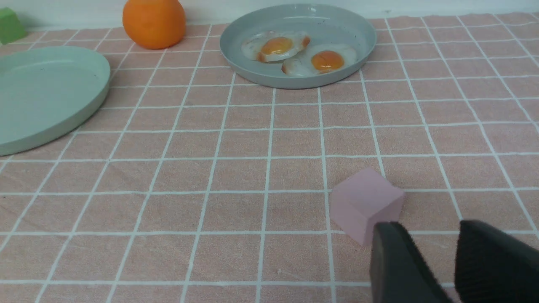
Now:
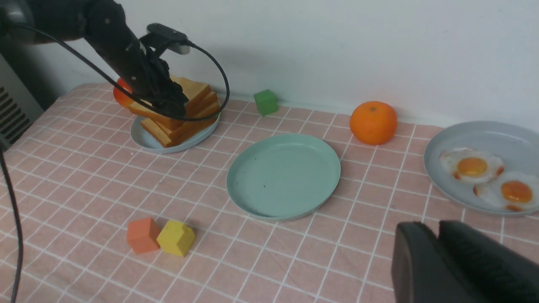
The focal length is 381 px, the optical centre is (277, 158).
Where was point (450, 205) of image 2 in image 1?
[258, 89]
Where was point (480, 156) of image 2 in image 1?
[284, 36]
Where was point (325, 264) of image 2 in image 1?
[88, 189]
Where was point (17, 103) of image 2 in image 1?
out of view
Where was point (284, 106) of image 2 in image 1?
[38, 31]
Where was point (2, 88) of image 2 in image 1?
out of view
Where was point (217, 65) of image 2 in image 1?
out of view
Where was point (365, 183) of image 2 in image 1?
[150, 87]
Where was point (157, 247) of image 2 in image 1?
out of view
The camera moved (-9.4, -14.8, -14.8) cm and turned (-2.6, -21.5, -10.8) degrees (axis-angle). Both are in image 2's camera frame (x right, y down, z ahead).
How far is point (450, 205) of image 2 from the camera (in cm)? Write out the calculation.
Match in image 1: (258, 89)
Lens distortion: small
With the camera's turn undone = (258, 89) rotated by (2.6, 21.5, 10.8) degrees = (422, 78)
Shift in y = 78 - 205 = -127 px
Pixels from centre = 78 - 158 = -80 px
Depth = (focal length * move down - pixels from centre * move ahead) / shift = (381 * (-14.8) - (-80) * (-14.8)) / (-127) = (-5638.8 - 1184) / (-127) = -6822.8 / (-127) = 53.7 cm
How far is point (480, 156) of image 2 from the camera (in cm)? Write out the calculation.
Match in image 1: (284, 36)
Lens distortion: small
With the camera's turn undone = (284, 36) rotated by (2.6, 21.5, 10.8) degrees = (464, 22)
Shift in y = 22 - 156 = -134 px
Pixels from centre = 22 - 158 = -136 px
Depth = (focal length * move down - pixels from centre * move ahead) / shift = (381 * (-14.8) - (-136) * (-14.8)) / (-134) = (-5638.8 - 2012.8) / (-134) = -7651.6 / (-134) = 57.1 cm
